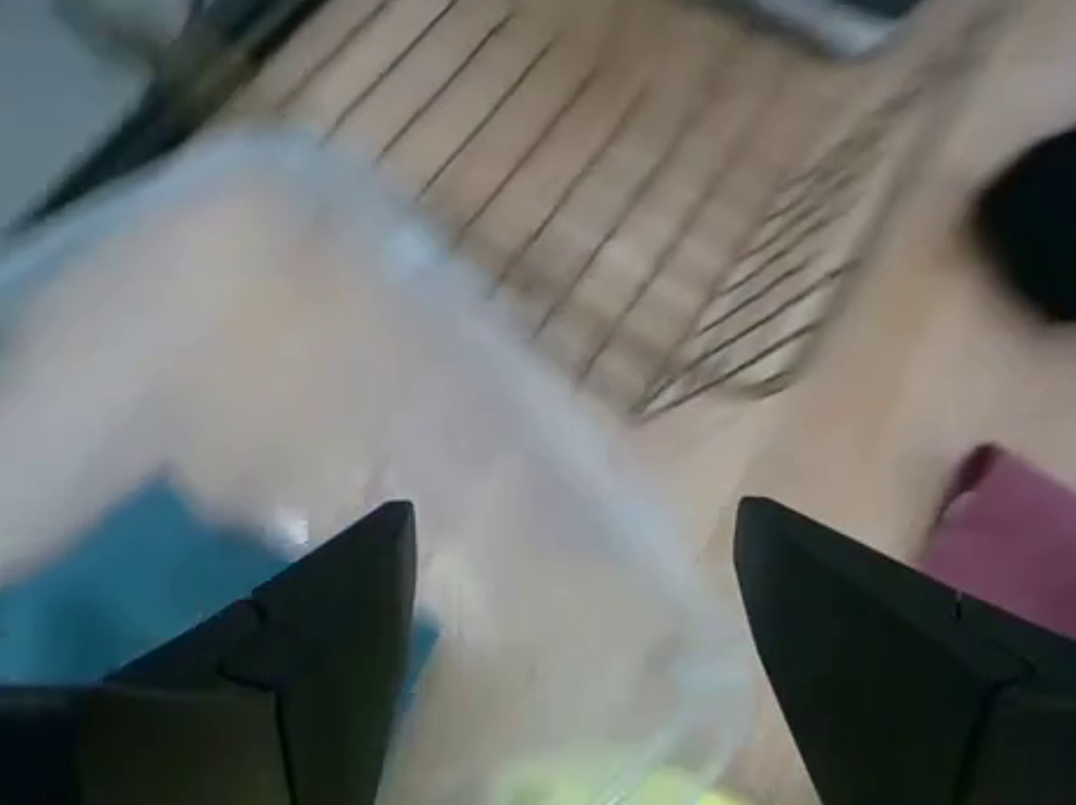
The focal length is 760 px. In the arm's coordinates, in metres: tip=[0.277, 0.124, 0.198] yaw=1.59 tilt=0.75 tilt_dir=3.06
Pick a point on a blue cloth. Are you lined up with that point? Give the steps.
Blue cloth: at (101, 596)
Spot straight below the gripper: (478, 642)
Offset right in the picture ≈ -0.129 m
Offset up in the picture ≈ 0.009 m
Picture right, in the arm's axes = (cos(yaw), sin(yaw)) = (cos(1.59), sin(1.59)) = (-0.019, 1.000)
Picture up, in the arm's axes = (-sin(yaw), cos(yaw)) = (-1.000, -0.019)
Move = offset right * picture right + offset up * picture up = -0.129 * (-0.019, 1.000) + 0.009 * (-1.000, -0.019) = (-0.007, -0.129) m
New position = tip + move = (0.277, 0.124) + (-0.007, -0.129) = (0.270, -0.005) m
Distance to move = sqrt((-0.007)^2 + (-0.129)^2) = 0.129 m
Lined up (within 0.02 m)? 0.129 >= 0.02, so no
